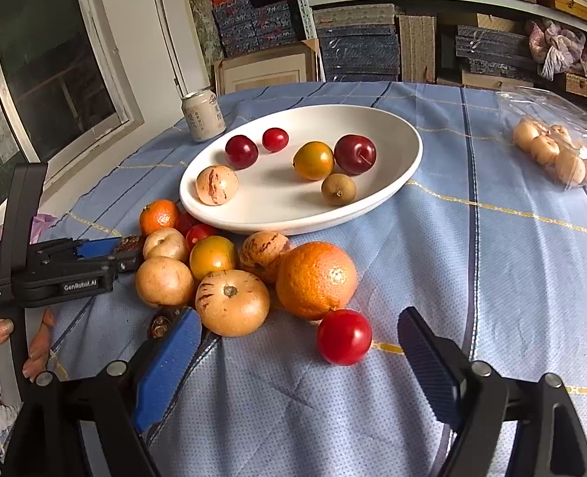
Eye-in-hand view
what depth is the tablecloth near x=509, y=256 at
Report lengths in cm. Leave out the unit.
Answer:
17.1
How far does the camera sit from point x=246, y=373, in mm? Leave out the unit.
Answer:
158
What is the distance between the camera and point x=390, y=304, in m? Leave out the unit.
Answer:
0.171
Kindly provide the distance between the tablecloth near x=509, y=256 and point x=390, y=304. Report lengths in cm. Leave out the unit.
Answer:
10.8
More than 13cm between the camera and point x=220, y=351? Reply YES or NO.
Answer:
YES.
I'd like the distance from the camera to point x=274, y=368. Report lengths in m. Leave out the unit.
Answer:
0.158
